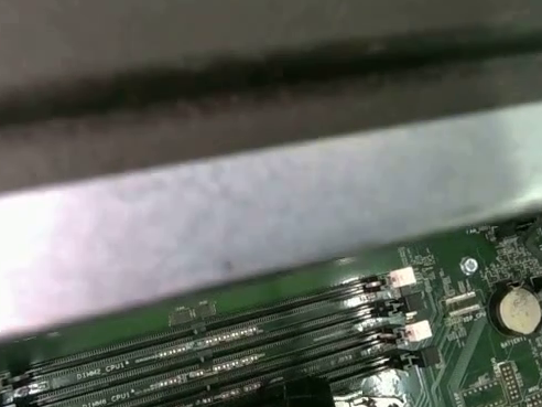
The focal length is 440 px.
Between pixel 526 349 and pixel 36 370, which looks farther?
pixel 526 349

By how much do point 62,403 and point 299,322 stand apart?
0.088 meters

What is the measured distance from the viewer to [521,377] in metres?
0.179

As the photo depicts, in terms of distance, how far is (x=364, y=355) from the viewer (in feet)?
0.548

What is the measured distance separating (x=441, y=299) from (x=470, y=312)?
0.048ft

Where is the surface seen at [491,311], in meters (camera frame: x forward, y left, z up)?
(0.182, -0.095, -0.046)

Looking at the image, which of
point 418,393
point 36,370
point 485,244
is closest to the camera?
point 36,370

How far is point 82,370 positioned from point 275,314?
0.072 m

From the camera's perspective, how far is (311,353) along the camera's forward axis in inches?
6.48

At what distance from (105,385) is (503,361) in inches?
6.32

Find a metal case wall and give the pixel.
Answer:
[261,203]

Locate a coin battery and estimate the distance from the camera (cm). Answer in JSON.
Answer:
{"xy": [515, 311], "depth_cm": 17.9}

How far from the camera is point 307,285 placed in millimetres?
172

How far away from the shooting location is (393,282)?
0.164 metres

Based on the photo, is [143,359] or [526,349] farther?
[526,349]

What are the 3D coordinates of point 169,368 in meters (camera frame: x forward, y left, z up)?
(0.156, 0.037, -0.060)

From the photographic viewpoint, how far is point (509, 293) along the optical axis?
7.12 inches

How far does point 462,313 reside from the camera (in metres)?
0.181

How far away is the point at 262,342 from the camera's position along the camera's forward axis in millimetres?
163
